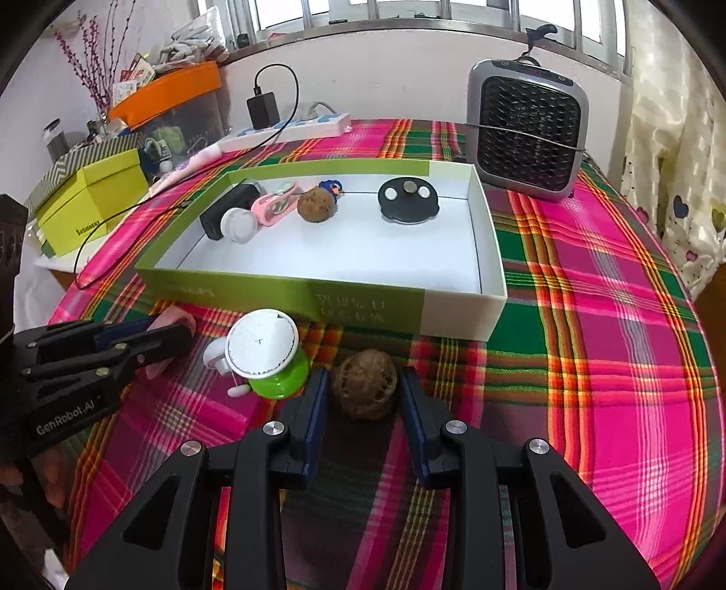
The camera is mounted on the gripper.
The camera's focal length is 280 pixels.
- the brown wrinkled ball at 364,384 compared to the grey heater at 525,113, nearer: brown wrinkled ball
